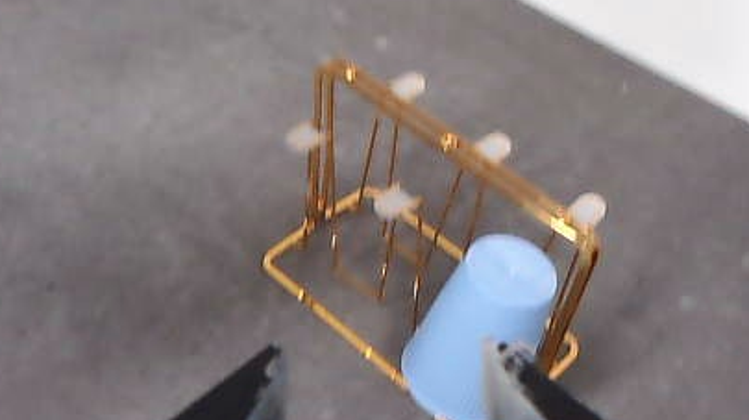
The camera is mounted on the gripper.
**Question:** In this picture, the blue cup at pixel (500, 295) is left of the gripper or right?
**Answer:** right

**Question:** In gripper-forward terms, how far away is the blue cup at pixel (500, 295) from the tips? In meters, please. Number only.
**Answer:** 0.300

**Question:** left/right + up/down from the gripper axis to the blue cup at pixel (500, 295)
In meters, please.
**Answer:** 0.056 to the right and 0.143 down

